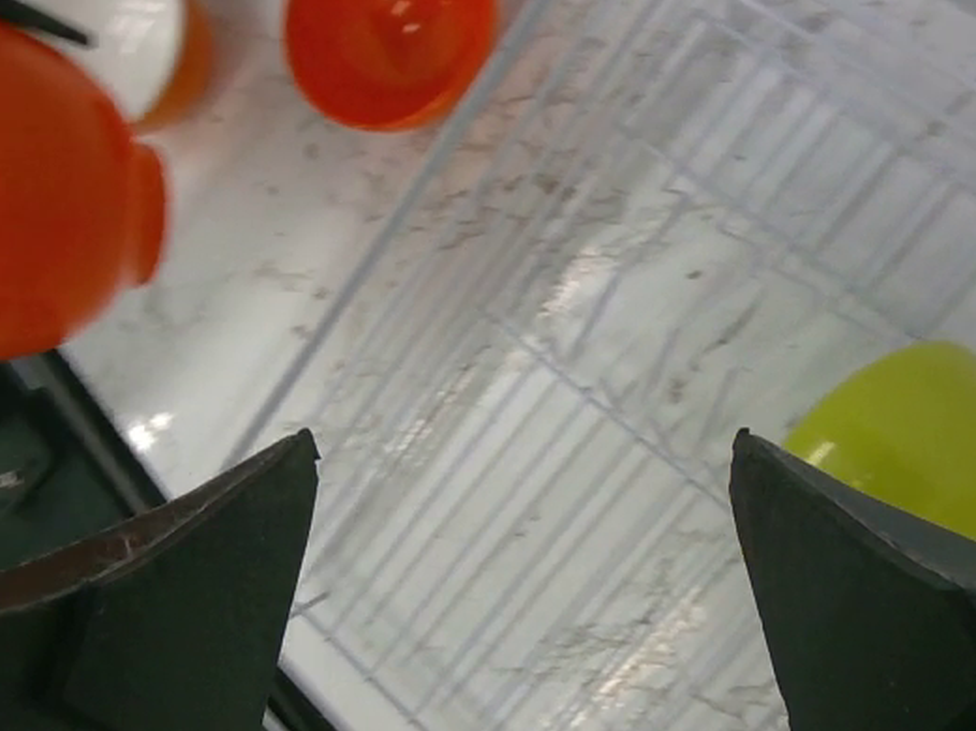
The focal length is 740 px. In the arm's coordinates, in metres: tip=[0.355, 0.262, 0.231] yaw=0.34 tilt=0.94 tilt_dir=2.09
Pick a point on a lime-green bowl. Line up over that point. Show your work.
Lime-green bowl: at (937, 448)
Going straight down, the gripper lands at: (632, 417)
Gap right in the picture ≈ 0.105 m
Gap up in the picture ≈ -0.005 m
Picture right, in the arm's axes = (cos(yaw), sin(yaw)) = (cos(0.34), sin(0.34)) = (0.943, 0.333)
Picture up, in the arm's axes = (-sin(yaw), cos(yaw)) = (-0.333, 0.943)
Move = gap right × picture right + gap up × picture up = 0.105 × (0.943, 0.333) + (-0.005) × (-0.333, 0.943) = (0.101, 0.030) m
Target = tip + move = (0.355, 0.262) + (0.101, 0.030) = (0.456, 0.292) m
Length of the move = √(0.101² + 0.030²) = 0.105 m
Lined up before moving (within 0.02 m)? 0.105 ≥ 0.02, so no
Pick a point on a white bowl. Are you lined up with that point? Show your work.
White bowl: at (113, 12)
Going straight down, the gripper lands at: (632, 417)
Gap right in the picture ≈ -0.304 m
Gap up in the picture ≈ 0.243 m
Picture right, in the arm's axes = (cos(yaw), sin(yaw)) = (cos(0.34), sin(0.34)) = (0.943, 0.333)
Picture up, in the arm's axes = (-sin(yaw), cos(yaw)) = (-0.333, 0.943)
Move = gap right × picture right + gap up × picture up = -0.304 × (0.943, 0.333) + 0.243 × (-0.333, 0.943) = (-0.368, 0.128) m
Target = tip + move = (0.355, 0.262) + (-0.368, 0.128) = (-0.013, 0.390) m
Length of the move = √((-0.368)² + 0.128²) = 0.390 m
Lined up (within 0.02 m)? 0.390 ≥ 0.02, so no
